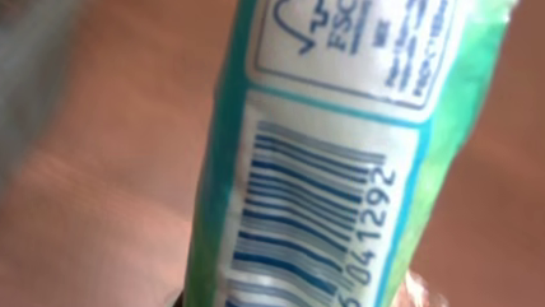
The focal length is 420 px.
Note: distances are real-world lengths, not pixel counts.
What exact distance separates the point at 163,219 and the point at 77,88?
0.189 meters

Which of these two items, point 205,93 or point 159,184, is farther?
point 205,93

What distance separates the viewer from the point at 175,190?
0.503 m

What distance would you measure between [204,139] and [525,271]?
1.800 feet

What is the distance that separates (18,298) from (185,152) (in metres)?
0.230

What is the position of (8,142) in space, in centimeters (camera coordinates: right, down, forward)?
(-28.4, -1.3, 43.8)

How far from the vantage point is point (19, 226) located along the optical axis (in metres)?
0.434

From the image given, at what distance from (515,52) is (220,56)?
1.371 feet

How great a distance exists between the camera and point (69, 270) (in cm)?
44.1

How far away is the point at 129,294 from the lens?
0.456 meters

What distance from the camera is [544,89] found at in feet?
2.038

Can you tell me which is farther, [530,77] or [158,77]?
[530,77]

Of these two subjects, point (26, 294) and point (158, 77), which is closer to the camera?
point (26, 294)

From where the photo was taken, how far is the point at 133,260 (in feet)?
1.528

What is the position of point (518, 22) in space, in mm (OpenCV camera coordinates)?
(326, -174, 537)

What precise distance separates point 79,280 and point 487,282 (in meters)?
0.565

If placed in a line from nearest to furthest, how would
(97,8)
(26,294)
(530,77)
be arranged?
(26,294) → (97,8) → (530,77)

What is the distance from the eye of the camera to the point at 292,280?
0.062 m

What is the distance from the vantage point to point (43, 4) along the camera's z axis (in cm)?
22.1

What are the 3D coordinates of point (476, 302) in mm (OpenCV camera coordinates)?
(298, 217, 619)

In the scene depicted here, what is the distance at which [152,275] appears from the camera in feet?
1.540

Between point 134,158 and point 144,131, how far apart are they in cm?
3.6

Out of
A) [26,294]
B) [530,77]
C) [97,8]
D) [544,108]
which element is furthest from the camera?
[544,108]
